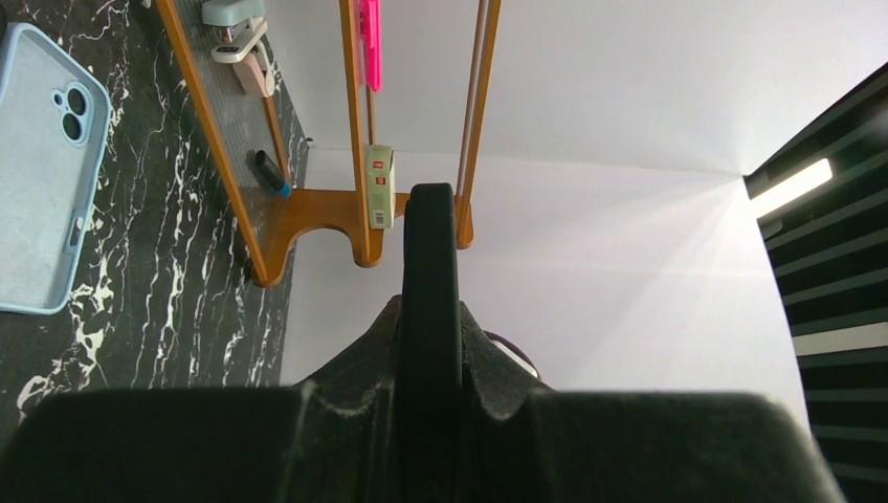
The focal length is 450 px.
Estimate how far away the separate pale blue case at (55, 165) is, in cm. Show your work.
Physical size: about 15.5 cm
Edge pixels: (55, 44), (55, 311)
Apparent size = 311 - 44 = 267 px
Depth = focal length * physical size / apparent size = 450 * 15.5 / 267 = 26.1 cm
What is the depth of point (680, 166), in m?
1.001
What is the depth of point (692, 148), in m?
0.937
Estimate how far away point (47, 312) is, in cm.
25.7
